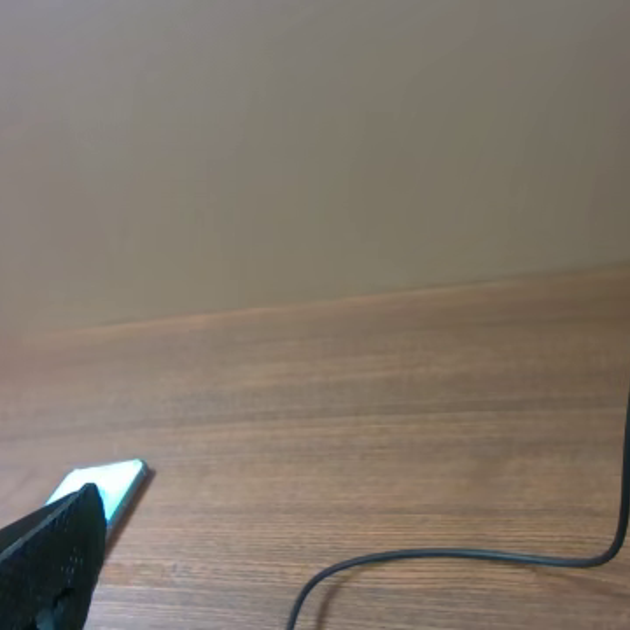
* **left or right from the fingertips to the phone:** left
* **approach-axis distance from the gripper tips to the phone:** 258 mm
